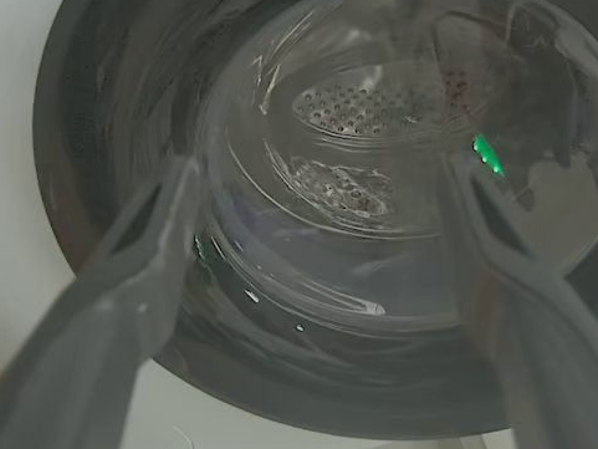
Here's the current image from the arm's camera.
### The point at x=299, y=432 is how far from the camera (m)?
Its depth is about 0.665 m.

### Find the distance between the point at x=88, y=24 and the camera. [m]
Roughly 0.349 m from the viewpoint.

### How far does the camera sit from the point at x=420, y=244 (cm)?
Depth: 53.3 cm.

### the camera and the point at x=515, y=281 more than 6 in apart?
nope

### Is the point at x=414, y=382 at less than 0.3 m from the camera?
nope

